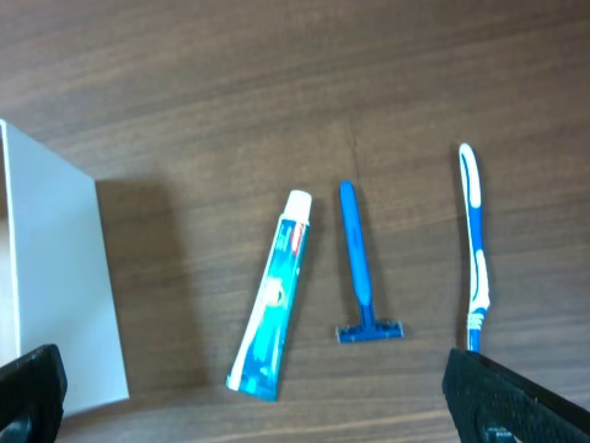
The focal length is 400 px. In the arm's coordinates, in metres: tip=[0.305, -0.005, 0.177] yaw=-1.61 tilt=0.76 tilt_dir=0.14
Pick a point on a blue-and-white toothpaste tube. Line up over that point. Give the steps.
Blue-and-white toothpaste tube: pixel (252, 379)
Going straight down, the gripper lands at: (312, 357)
Gap right in the picture ≈ -0.040 m
Gap up in the picture ≈ -0.015 m
Picture right, in the arm's axes = (cos(yaw), sin(yaw)) = (cos(-1.61), sin(-1.61)) = (-0.039, -0.999)
Picture up, in the arm's axes = (-sin(yaw), cos(yaw)) = (0.999, -0.039)
Move = gap right × picture right + gap up × picture up = -0.040 × (-0.039, -0.999) + (-0.015) × (0.999, -0.039) = (-0.013, 0.041) m
New position = tip + move = (0.305, -0.005) + (-0.013, 0.041) = (0.292, 0.036) m
Distance to move = √((-0.013)² + 0.041²) = 0.043 m
Already lined up (within 0.02 m)? 0.043 ≥ 0.02, so no
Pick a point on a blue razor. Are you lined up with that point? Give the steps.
Blue razor: pixel (386, 330)
Going straight down, the gripper lands at: (312, 357)
Gap right in the picture ≈ 0.049 m
Gap up in the picture ≈ 0.017 m
Picture right, in the arm's axes = (cos(yaw), sin(yaw)) = (cos(-1.61), sin(-1.61)) = (-0.039, -0.999)
Picture up, in the arm's axes = (-sin(yaw), cos(yaw)) = (0.999, -0.039)
Move = gap right × picture right + gap up × picture up = 0.049 × (-0.039, -0.999) + 0.017 × (0.999, -0.039) = (0.015, -0.050) m
New position = tip + move = (0.305, -0.005) + (0.015, -0.050) = (0.320, -0.055) m
Distance to move = √(0.015² + (-0.050)²) = 0.052 m
Lined up (within 0.02 m)? 0.052 ≥ 0.02, so no
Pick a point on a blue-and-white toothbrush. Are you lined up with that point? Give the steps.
Blue-and-white toothbrush: pixel (468, 167)
Going straight down, the gripper lands at: (312, 357)
Gap right in the picture ≈ 0.115 m
Gap up in the picture ≈ 0.127 m
Picture right, in the arm's axes = (cos(yaw), sin(yaw)) = (cos(-1.61), sin(-1.61)) = (-0.039, -0.999)
Picture up, in the arm's axes = (-sin(yaw), cos(yaw)) = (0.999, -0.039)
Move = gap right × picture right + gap up × picture up = 0.115 × (-0.039, -0.999) + 0.127 × (0.999, -0.039) = (0.122, -0.120) m
New position = tip + move = (0.305, -0.005) + (0.122, -0.120) = (0.427, -0.125) m
Distance to move = √(0.122² + (-0.120)²) = 0.171 m
Lined up (within 0.02 m)? 0.171 ≥ 0.02, so no
